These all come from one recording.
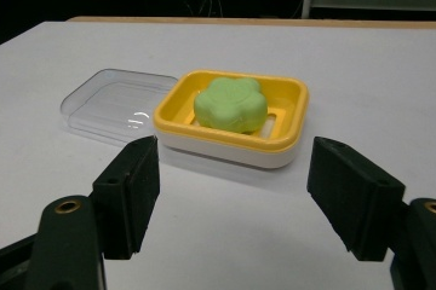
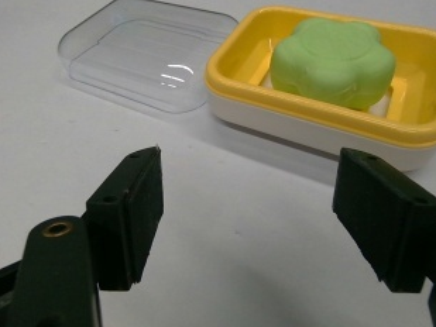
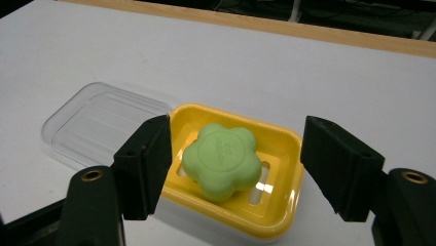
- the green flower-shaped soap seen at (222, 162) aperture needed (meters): 0.060
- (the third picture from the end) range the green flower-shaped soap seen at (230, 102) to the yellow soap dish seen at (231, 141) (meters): 0.036
